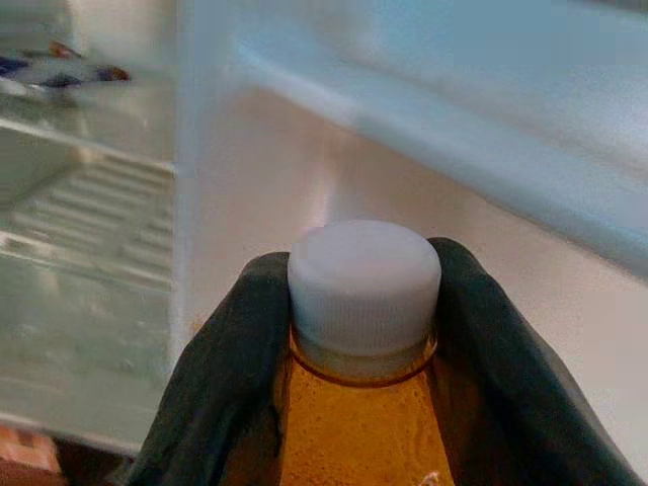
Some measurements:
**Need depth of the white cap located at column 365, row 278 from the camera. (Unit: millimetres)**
Its depth is about 68 mm.

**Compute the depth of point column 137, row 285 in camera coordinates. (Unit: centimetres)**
Approximately 49.1 cm.

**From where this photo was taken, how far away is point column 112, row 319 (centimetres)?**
It's about 55.0 cm away.

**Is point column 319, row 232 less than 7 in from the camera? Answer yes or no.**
yes

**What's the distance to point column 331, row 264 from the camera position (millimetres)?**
Around 72 mm.

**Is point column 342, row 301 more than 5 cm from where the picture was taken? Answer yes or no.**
yes

